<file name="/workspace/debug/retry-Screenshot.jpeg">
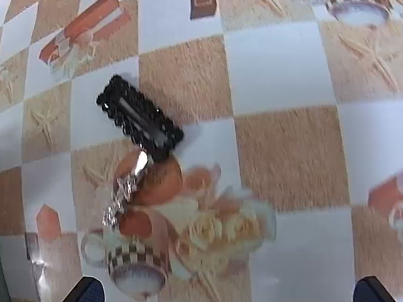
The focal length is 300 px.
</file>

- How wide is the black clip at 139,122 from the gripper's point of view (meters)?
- 0.030 meters
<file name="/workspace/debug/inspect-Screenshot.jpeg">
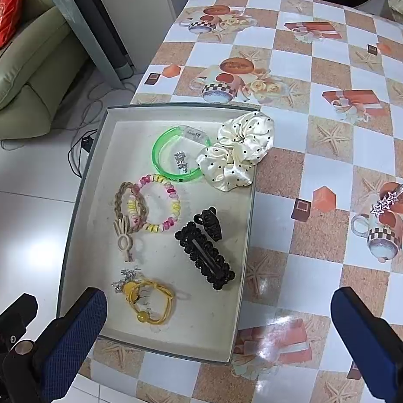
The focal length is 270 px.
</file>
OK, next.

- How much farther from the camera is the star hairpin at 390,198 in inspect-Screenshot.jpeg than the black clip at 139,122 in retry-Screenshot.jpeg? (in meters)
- 0.094 meters
